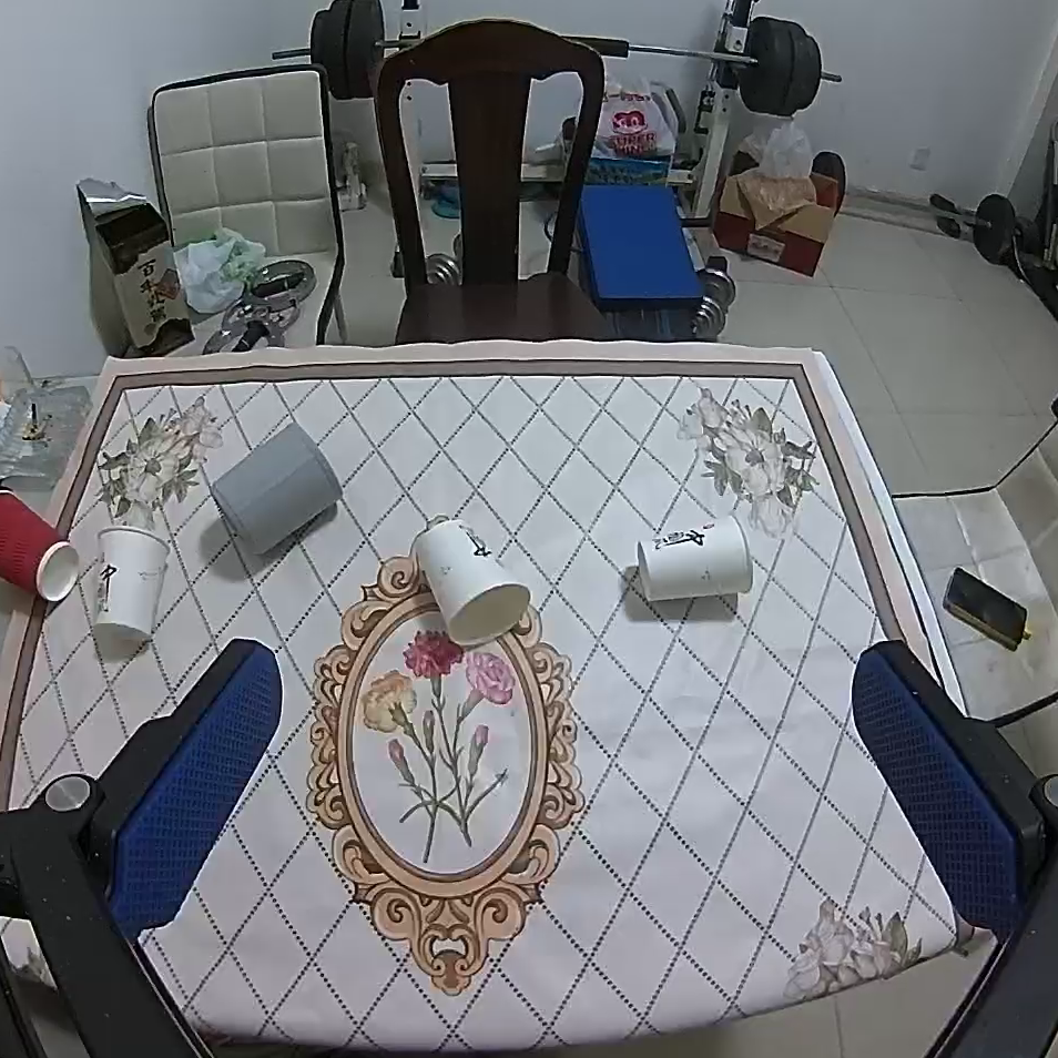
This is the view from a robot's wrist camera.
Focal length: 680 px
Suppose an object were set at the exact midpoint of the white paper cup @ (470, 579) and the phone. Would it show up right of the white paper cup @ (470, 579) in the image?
yes

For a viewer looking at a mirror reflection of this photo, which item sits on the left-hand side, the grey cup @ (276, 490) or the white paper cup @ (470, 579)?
the white paper cup

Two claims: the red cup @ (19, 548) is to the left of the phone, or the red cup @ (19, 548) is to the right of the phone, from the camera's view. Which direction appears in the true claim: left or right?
left

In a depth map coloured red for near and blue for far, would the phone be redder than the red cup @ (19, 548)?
no

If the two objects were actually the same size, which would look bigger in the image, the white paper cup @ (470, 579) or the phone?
the white paper cup

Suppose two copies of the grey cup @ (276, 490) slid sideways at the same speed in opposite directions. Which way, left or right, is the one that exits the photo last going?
right

